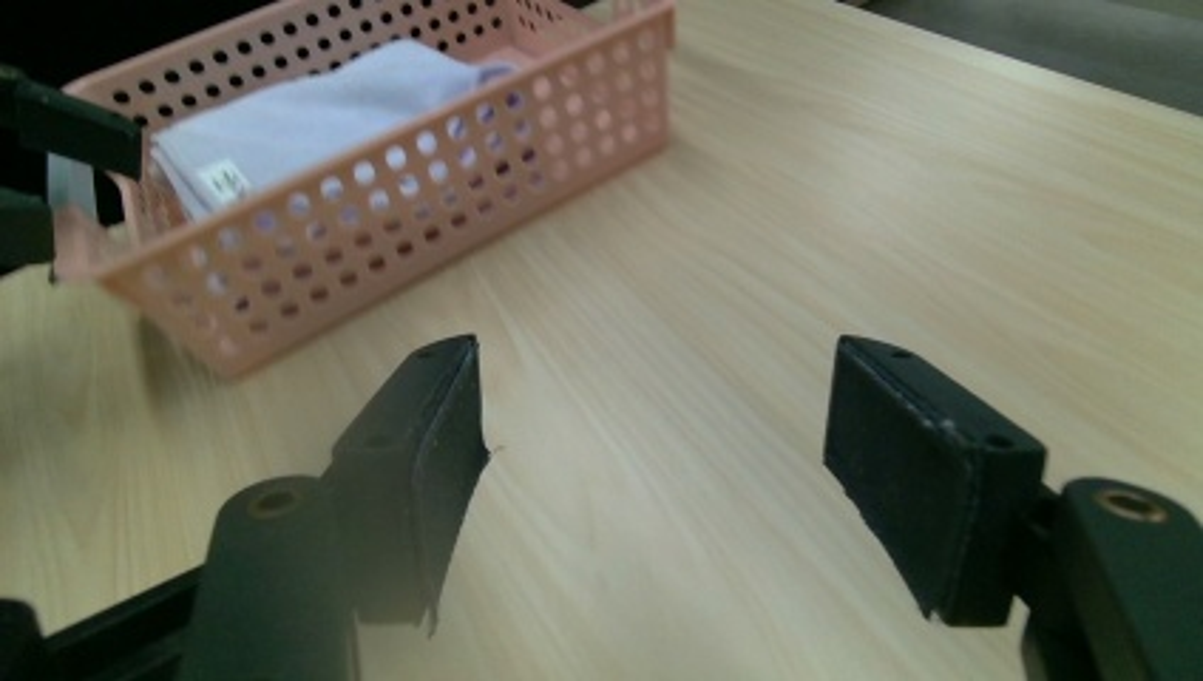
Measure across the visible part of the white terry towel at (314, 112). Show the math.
Real span ~ 17.4 cm
Edges: (169, 179), (442, 54)
Apparent span = sqrt((442 - 169)**2 + (179 - 54)**2) = 300 px
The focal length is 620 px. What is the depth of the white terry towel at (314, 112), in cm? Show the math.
Depth = focal length * real span / apparent span = 620 * 17.4 / 300 = 36.0 cm
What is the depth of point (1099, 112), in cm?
32.0
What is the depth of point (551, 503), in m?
0.229
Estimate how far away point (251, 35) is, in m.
0.379
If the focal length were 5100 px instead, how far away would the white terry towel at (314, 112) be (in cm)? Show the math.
Depth = focal length * real span / apparent span = 5100 * 17.4 / 300 = 295.8 cm
